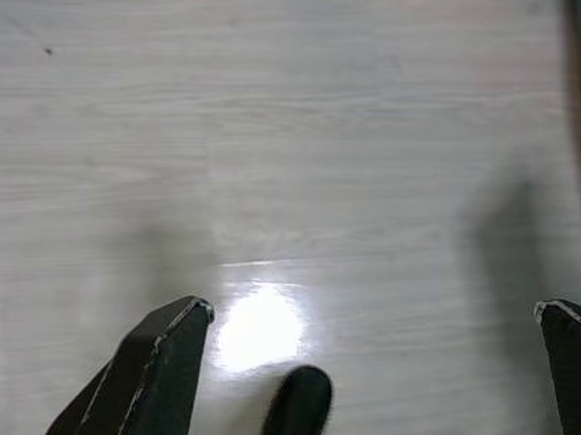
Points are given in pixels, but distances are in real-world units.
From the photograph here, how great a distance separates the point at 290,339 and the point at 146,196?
0.23 metres

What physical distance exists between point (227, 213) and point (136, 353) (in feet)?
1.83

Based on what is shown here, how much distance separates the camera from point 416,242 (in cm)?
66.4

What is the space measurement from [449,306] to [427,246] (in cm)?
7.8

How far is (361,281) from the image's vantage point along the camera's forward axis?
65.2 centimetres

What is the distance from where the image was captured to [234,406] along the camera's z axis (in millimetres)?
615

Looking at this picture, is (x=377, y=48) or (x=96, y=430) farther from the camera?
(x=377, y=48)

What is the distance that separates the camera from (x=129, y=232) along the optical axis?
0.63 m

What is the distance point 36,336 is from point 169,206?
0.19 metres

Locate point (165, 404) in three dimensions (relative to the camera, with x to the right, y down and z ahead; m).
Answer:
(-0.019, 0.028, 0.085)

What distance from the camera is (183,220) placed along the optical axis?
635 mm

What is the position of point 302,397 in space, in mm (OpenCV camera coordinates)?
(13, 187, 576)

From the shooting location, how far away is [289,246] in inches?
25.40

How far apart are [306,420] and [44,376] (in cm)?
27.3

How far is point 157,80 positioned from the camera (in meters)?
0.66

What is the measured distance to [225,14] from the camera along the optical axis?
26.82 inches

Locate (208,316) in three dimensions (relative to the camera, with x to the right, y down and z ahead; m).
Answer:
(-0.016, 0.020, 0.112)

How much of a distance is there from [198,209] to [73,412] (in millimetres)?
567

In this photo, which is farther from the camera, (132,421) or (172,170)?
(172,170)

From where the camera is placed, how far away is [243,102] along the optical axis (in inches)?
26.20

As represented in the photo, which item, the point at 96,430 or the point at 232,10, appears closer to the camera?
the point at 96,430
